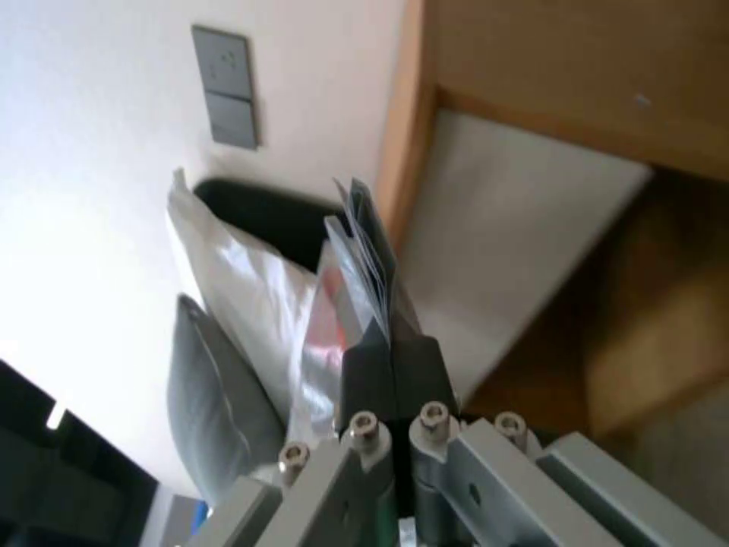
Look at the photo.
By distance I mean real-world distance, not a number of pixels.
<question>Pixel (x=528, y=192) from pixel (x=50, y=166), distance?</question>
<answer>40.0 inches.</answer>
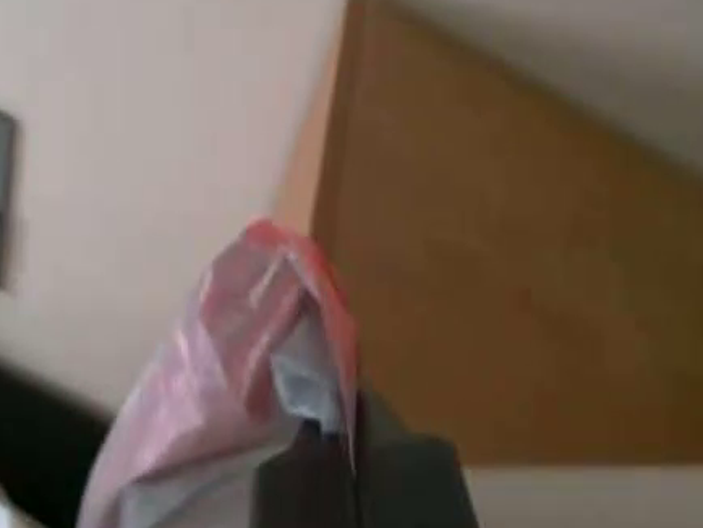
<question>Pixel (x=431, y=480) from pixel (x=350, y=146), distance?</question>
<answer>14.4 inches.</answer>
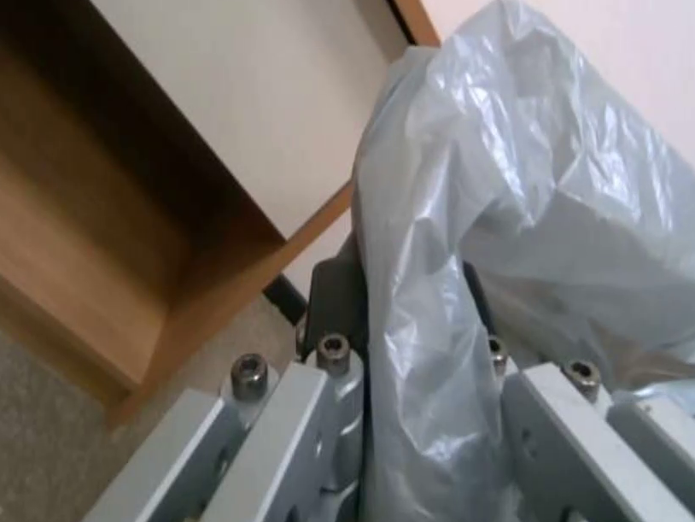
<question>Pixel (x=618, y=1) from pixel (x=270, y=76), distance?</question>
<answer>21.4 inches.</answer>
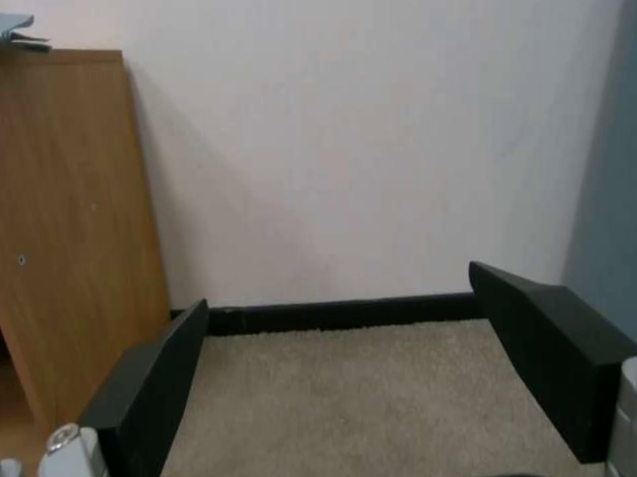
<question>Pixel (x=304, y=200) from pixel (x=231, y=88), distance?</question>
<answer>7.8 inches.</answer>
